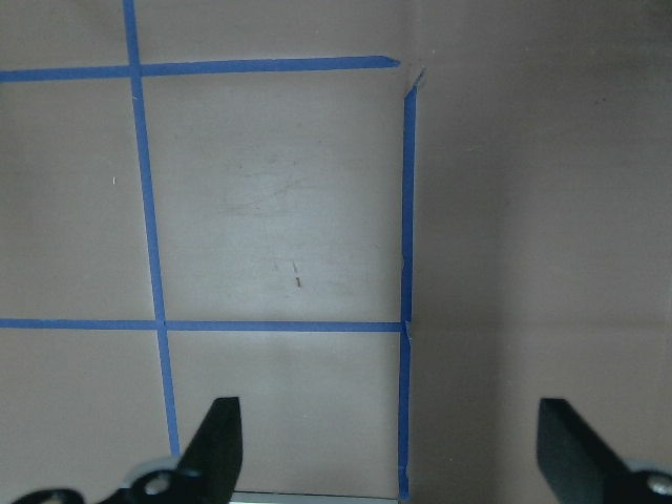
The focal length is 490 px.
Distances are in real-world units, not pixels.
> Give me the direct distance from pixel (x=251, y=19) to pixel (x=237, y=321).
About 27.1 cm
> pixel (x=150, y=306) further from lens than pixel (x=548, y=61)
Yep
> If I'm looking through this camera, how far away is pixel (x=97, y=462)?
About 52.6 cm
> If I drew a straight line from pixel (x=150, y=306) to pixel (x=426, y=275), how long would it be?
About 26.7 cm
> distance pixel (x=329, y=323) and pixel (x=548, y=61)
About 29.6 cm
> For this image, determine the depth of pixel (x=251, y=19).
About 40.7 cm
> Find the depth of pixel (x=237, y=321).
About 47.4 cm
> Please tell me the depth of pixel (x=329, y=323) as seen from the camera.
About 46.7 cm
